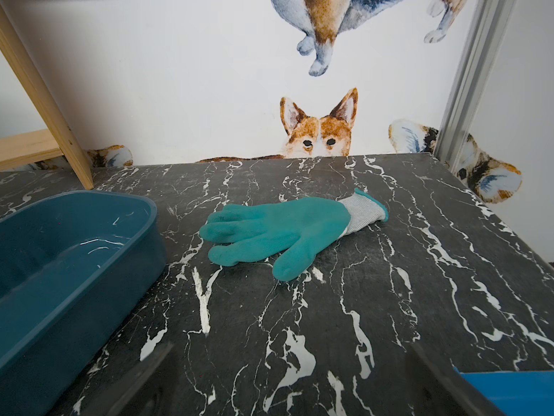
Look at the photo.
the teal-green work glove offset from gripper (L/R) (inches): left by 0.4
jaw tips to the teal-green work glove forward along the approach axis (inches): 7.2
